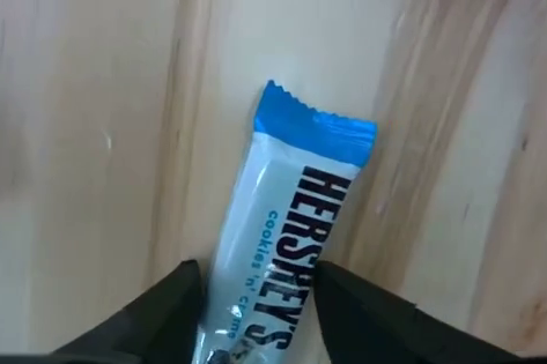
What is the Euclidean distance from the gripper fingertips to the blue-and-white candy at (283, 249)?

Something like 2.4 cm.

